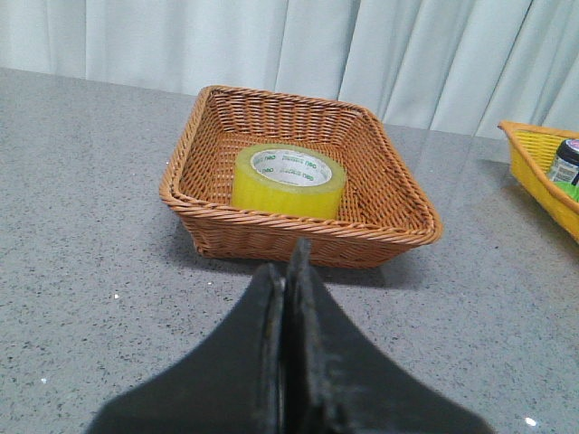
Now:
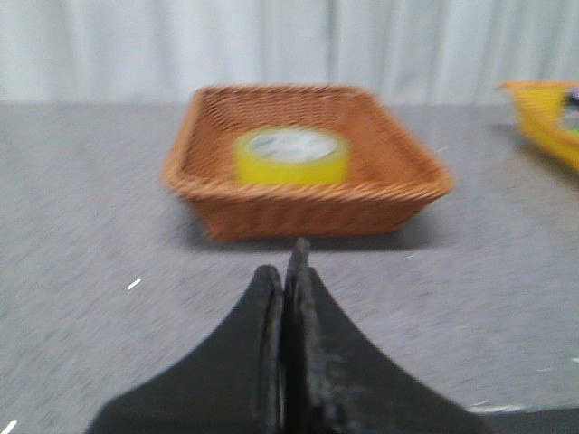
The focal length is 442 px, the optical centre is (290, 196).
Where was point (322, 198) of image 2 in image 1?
[315, 231]
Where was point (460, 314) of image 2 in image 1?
[427, 364]
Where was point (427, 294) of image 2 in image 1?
[399, 339]
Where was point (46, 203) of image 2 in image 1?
[38, 192]
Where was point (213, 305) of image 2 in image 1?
[193, 326]
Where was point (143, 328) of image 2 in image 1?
[122, 344]
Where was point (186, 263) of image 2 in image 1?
[171, 277]
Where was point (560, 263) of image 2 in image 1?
[529, 320]
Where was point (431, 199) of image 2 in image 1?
[417, 245]
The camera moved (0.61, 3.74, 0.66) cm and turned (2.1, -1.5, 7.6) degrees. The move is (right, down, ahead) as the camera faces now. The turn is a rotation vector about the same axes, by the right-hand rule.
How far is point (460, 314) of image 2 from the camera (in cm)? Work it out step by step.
In image 1: (427, 364)
Lens distortion: small
Without the rotation = (427, 364) rotated by (-2.1, 1.5, -7.6) degrees = (464, 363)
Shift in y = 363 - 314 = 49 px
Pixels from centre = 363 - 196 = 167 px
Depth = (focal length * move down - pixels from centre * move ahead) / shift = (442 * 3.74 - 167 * 0.66) / 49 = (1653.08 - 110.22) / 49 = 1542.86 / 49 = 31.5 cm
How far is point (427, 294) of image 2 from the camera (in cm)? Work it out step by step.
In image 1: (399, 339)
Lens distortion: small
Without the rotation = (399, 339) rotated by (-2.1, 1.5, -7.6) degrees = (432, 341)
Shift in y = 341 - 294 = 47 px
Pixels from centre = 341 - 196 = 145 px
Depth = (focal length * move down - pixels from centre * move ahead) / shift = (442 * 3.74 - 145 * 0.66) / 47 = (1653.08 - 95.7) / 47 = 1557.38 / 47 = 33.1 cm
